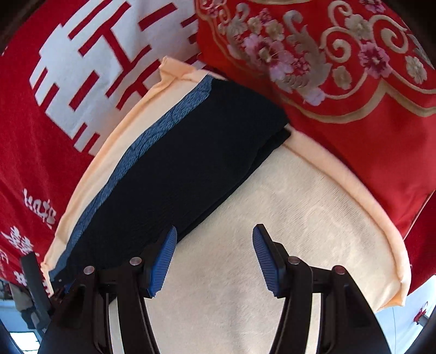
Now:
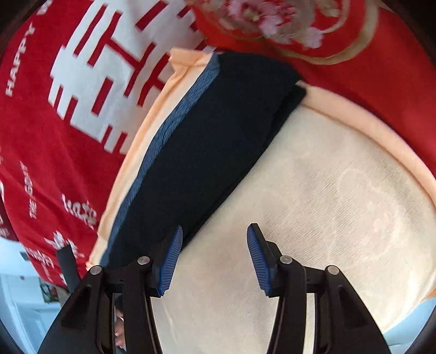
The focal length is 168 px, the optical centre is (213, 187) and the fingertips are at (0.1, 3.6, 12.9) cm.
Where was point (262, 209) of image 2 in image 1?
[236, 234]
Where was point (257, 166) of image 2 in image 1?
[234, 196]
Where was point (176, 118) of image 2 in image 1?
[157, 133]
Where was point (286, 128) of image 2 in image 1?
[266, 165]
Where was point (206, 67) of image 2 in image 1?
[196, 86]
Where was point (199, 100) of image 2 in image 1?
[184, 119]
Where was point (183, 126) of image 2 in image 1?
[162, 142]
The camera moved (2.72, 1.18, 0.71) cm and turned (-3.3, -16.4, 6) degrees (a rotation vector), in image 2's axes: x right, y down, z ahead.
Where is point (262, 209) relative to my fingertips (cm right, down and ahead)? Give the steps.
Same point in image 1: (236, 234)
Lens distortion: small
With the camera's turn undone = (236, 234) rotated by (3.3, 16.4, -6) degrees = (293, 222)
Disparity in x = 293 − 262 = 31 px
Pixels from centre = 293 − 213 = 80 px
Depth = (focal length × move right − pixels from centre × move ahead) ÷ disparity = (168 × 2.72 − 80 × 0.71) ÷ 31 = (456.96 − 56.8) ÷ 31 = 400.16 ÷ 31 = 12.9 cm
Right of the camera = (x − centre x) × depth ÷ focal length = (262 − 213) × 12.9 ÷ 168 = 3.8 cm
Down from the camera = (y − centre y) × depth ÷ focal length = (209 − 187) × 12.9 ÷ 168 = 1.7 cm
From the fingertips = (right, down, depth) − fingertips = (3.8, 1.7, 12.9) − (0.1, 3.6, 12.9) = (3.7, -1.9, 0.0) cm
Between the fingers? no
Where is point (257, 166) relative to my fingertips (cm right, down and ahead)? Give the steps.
Same point in image 1: (234, 196)
Lens distortion: small
With the camera's turn undone = (234, 196) rotated by (3.3, 16.4, -6) degrees = (286, 182)
Disparity in x = 286 − 257 = 29 px
Pixels from centre = 286 − 213 = 73 px
Depth = (focal length × move right − pixels from centre × move ahead) ÷ disparity = (168 × 2.72 − 73 × 0.71) ÷ 29 = (456.96 − 51.83) ÷ 29 = 405.13 ÷ 29 = 14.0 cm
Right of the camera = (x − centre x) × depth ÷ focal length = (257 − 213) × 14.0 ÷ 168 = 3.7 cm
Down from the camera = (y − centre y) × depth ÷ focal length = (166 − 187) × 14.0 ÷ 168 = -1.8 cm
From the fingertips = (right, down, depth) − fingertips = (3.7, -1.8, 14.0) − (0.1, 3.6, 12.9) = (3.6, -5.4, 1.1) cm
Between the fingers? no
